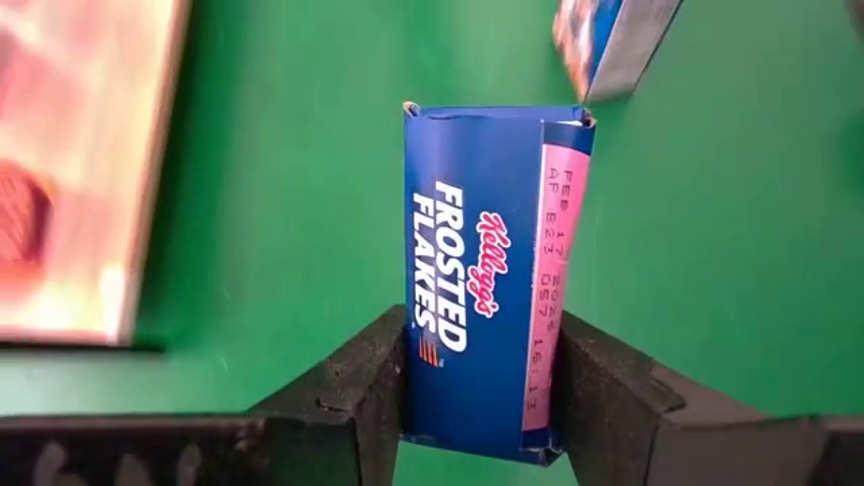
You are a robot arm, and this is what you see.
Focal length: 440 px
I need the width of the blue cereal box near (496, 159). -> 3.1 centimetres.
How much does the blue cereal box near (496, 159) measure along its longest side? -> 6.8 centimetres.
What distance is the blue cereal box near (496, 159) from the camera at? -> 7.6 centimetres.
